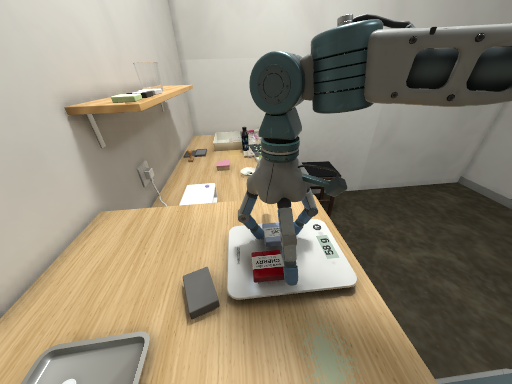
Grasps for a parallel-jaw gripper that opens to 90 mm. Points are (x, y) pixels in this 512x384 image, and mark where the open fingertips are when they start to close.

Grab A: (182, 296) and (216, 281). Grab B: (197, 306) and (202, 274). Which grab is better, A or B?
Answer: A

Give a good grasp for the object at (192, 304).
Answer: [[180, 301], [220, 284]]

